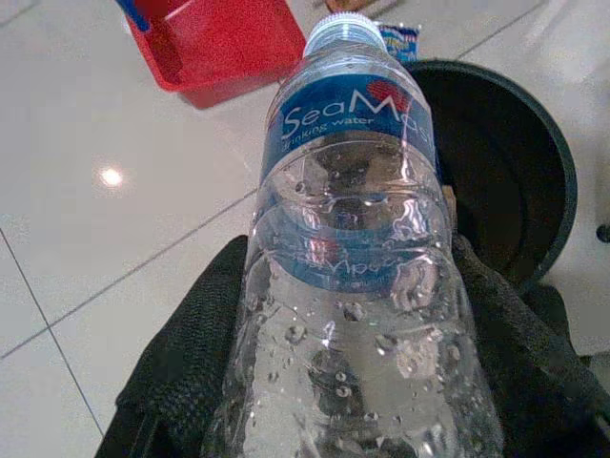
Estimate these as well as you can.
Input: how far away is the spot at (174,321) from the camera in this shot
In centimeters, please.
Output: 7.1
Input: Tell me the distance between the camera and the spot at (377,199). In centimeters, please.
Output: 8.5
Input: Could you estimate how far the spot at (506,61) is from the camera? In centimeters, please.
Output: 65.2
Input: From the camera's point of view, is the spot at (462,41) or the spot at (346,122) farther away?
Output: spot at (462,41)
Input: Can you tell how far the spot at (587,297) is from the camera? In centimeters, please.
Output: 60.3
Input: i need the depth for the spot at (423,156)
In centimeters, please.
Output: 9.9
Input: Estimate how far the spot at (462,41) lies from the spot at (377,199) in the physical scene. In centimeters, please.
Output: 70.3
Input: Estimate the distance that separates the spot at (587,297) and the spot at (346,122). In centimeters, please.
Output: 68.0
